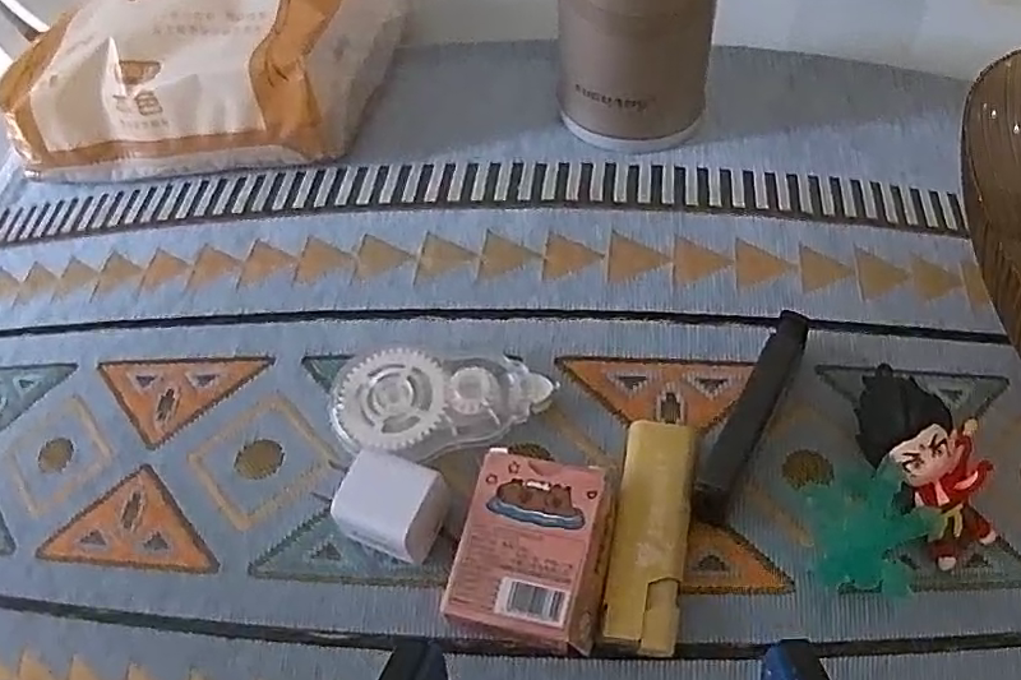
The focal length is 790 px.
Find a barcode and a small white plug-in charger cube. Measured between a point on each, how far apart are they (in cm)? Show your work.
Barcode: pixel (523, 597), depth: about 23.1 cm
Small white plug-in charger cube: pixel (388, 505), depth: about 23.5 cm
Offset in the image plane: about 5.0 cm
Depth offset = 23.5 - 23.1 = 0.4 cm
Total distance = sqrt(offset in the image plane^2 + depth offset^2) = sqrt(5.0^2 + 0.4^2) = 5.0 cm
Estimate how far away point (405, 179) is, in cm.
33.4
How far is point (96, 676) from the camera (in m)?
0.231
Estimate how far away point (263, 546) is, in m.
0.256
